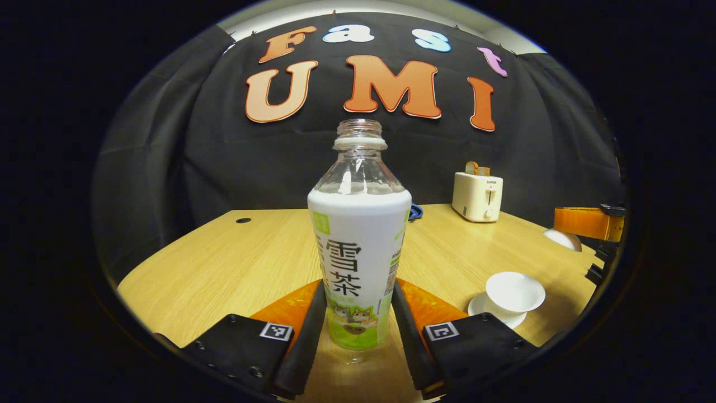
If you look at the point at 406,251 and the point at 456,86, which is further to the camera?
the point at 456,86

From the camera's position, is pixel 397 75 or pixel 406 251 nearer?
pixel 406 251

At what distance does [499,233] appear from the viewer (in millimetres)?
354

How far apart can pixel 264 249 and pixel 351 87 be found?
622 millimetres

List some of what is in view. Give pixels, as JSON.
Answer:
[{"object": "water bottle", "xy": [358, 252]}]

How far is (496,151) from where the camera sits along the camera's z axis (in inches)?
21.77

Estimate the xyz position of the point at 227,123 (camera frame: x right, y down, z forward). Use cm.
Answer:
(-52.5, -37.0, 51.0)

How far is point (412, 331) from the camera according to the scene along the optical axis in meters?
0.067

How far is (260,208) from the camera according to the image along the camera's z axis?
2.084 ft

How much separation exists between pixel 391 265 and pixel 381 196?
48mm

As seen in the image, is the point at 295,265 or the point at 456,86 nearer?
the point at 295,265

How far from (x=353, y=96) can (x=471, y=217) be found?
59.2cm

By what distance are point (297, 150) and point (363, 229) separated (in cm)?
57.5

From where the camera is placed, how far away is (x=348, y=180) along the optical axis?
0.087m

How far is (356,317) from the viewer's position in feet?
0.340

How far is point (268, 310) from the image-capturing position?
0.272ft

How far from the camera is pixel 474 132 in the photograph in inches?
22.03

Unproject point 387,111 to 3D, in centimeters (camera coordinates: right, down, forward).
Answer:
(10.5, -35.9, 52.9)
